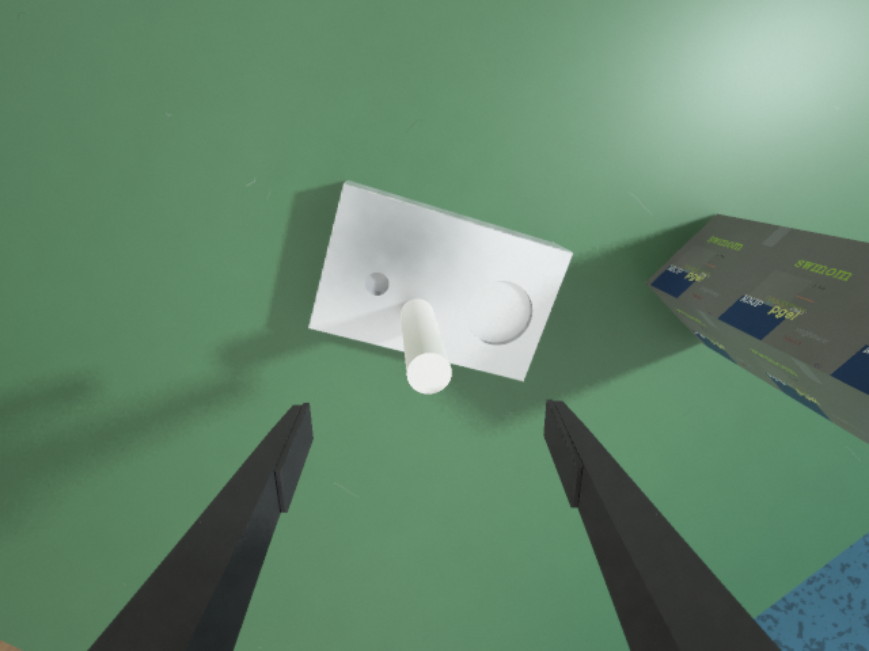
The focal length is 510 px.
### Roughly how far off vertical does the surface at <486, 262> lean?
around 90 degrees

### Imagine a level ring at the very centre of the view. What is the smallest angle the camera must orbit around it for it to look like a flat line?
around 70 degrees

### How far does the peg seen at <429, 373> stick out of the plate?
around 0.06 m

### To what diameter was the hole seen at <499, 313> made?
around 0.03 m

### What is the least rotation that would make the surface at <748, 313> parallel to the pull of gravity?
around 0 degrees

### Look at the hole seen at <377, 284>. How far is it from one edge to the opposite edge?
around 0.01 m

